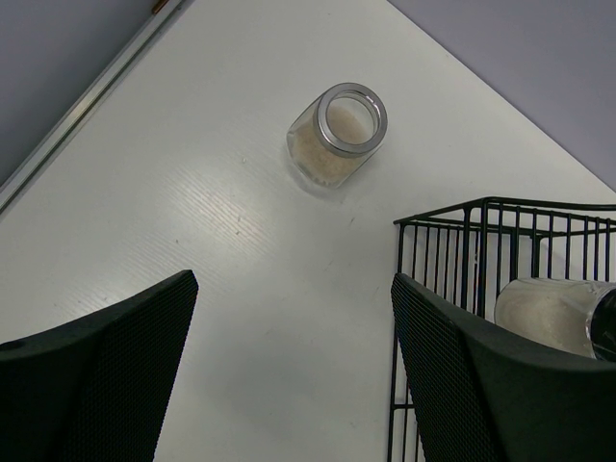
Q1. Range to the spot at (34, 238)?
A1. Roughly 14.9 in.

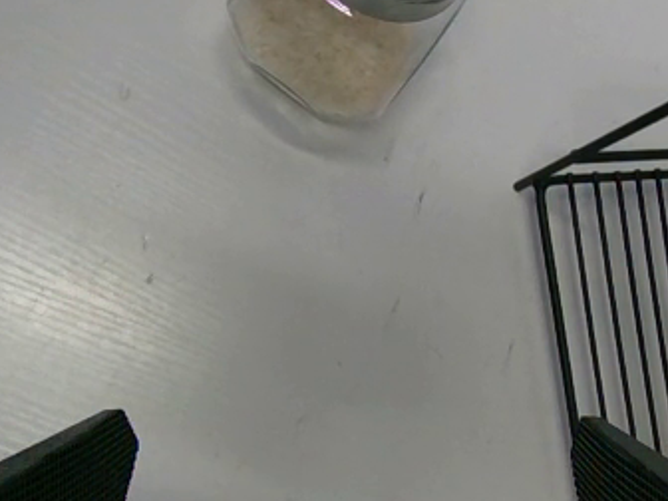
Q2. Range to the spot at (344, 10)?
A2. Roughly 11.4 in.

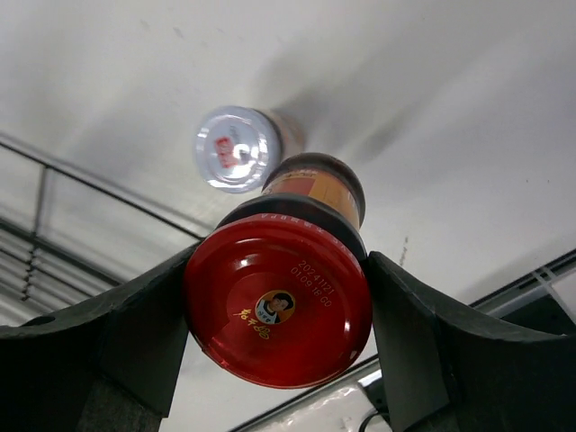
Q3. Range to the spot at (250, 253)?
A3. Roughly 4.4 in.

